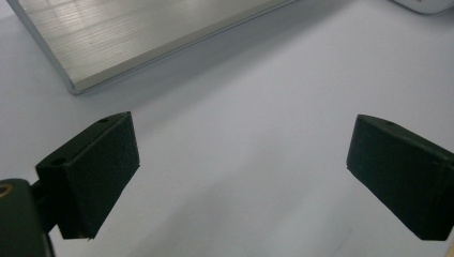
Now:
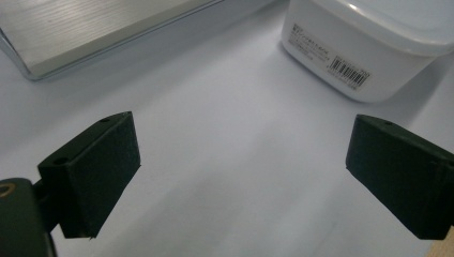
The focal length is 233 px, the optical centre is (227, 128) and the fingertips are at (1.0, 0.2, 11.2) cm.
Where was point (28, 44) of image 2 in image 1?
[73, 63]
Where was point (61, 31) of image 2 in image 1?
[100, 52]
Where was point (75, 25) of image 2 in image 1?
[112, 46]
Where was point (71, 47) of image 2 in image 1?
[108, 66]
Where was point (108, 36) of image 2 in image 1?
[141, 56]
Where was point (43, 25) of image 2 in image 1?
[85, 46]
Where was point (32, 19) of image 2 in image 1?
[76, 42]
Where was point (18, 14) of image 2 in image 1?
[64, 37]
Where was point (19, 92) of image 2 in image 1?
[64, 105]
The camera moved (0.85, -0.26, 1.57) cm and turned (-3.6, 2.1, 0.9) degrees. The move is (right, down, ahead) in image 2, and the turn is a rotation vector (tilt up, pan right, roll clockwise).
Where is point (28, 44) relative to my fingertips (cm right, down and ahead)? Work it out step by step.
Same point in image 1: (73, 63)
Lens distortion: small
With the camera's turn undone = (73, 63) rotated by (3.6, -2.1, -0.9) degrees = (56, 48)
Shift in x = 56 - 28 = 28 px
Pixels from centre = 56 - 227 = -171 px
Depth = (focal length * move right - pixels from centre * move ahead) / shift = (233 * 0.85 - (-171) * 1.57) / 28 = (198.05 - (-268.47)) / 28 = 466.52 / 28 = 16.7 cm
Right of the camera ≈ -14.4 cm
Down from the camera ≈ -6.1 cm
Offset = (right, down, depth) - fingertips = (-14.4, -6.1, 16.7) - (1.0, 0.2, 11.2) = (-15.4, -6.3, 5.5) cm
Would the fingertips close on that exact spot? no
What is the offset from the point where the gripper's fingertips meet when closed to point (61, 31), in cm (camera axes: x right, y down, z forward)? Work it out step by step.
Same point in image 1: (100, 52)
Lens distortion: small
With the camera's turn undone = (100, 52) rotated by (3.6, -2.1, -0.9) degrees = (84, 36)
Shift in x = 84 - 61 = 23 px
Pixels from centre = 84 - 227 = -143 px
Depth = (focal length * move right - pixels from centre * move ahead) / shift = (233 * 0.85 - (-143) * 1.57) / 23 = (198.05 - (-224.51)) / 23 = 422.56 / 23 = 18.4 cm
Right of the camera ≈ -13.2 cm
Down from the camera ≈ -7.8 cm
Offset = (right, down, depth) - fingertips = (-13.2, -7.8, 18.4) - (1.0, 0.2, 11.2) = (-14.2, -8.0, 7.2) cm
Would the fingertips close on that exact spot? no
